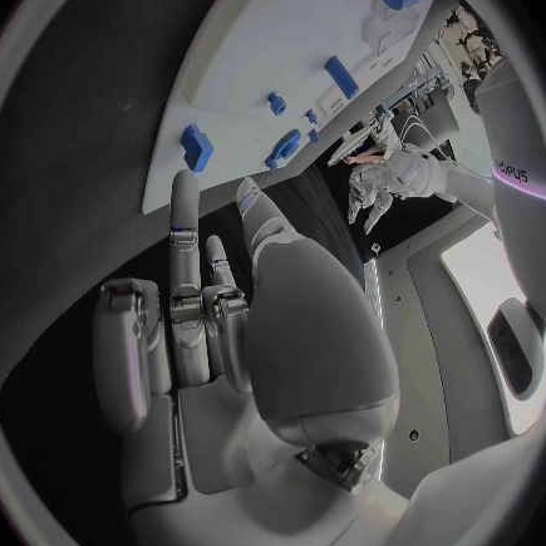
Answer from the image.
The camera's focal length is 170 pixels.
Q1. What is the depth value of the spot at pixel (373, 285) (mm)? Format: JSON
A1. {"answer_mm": 2433}

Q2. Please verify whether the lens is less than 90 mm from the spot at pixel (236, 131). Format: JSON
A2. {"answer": false}

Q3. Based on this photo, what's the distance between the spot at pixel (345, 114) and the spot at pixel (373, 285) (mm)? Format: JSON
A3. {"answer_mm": 2536}

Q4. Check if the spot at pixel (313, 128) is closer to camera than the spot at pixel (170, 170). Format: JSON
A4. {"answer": false}

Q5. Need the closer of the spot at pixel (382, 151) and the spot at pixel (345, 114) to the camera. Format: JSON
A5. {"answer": "spot at pixel (345, 114)"}

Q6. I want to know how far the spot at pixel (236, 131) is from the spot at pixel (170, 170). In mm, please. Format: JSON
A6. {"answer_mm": 77}

